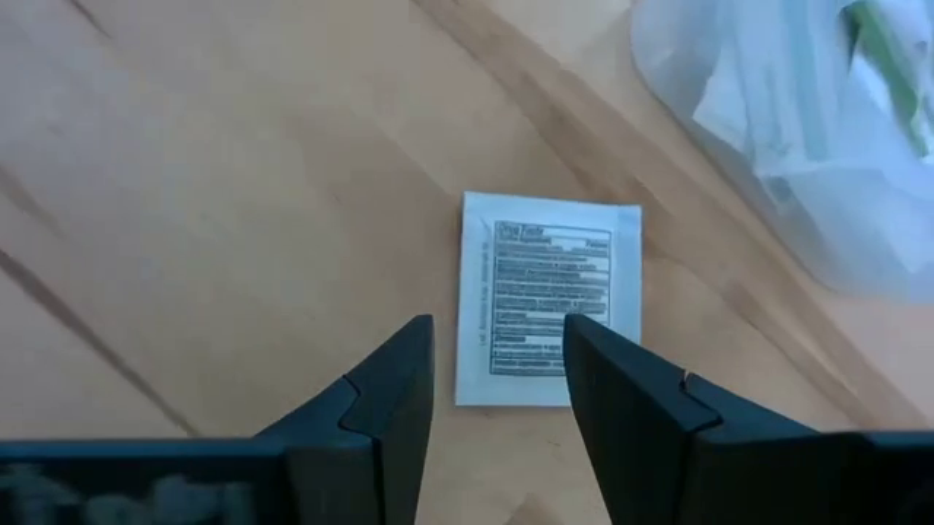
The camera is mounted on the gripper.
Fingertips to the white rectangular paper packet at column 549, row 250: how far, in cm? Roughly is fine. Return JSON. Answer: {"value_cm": 3}
